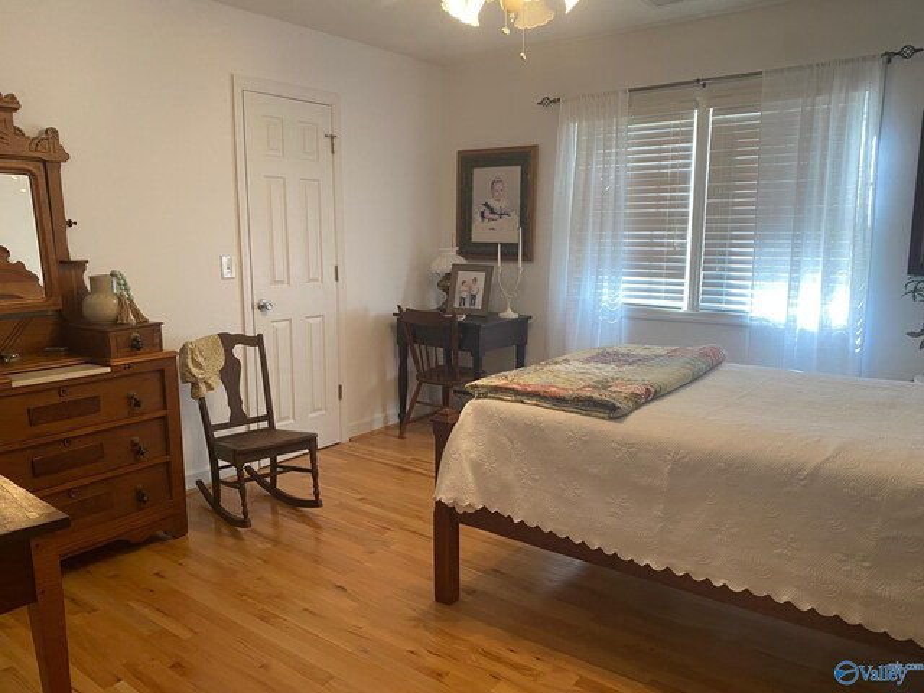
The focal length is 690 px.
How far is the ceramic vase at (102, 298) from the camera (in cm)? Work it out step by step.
Opposite edges: (100, 274), (100, 323)
Actual span ≈ 20.9 cm
Apparent span = 323 − 274 = 49 px
Distance from the camera = focal length × actual span ÷ apparent span = 690 × 20.9 ÷ 49 = 294.3 cm
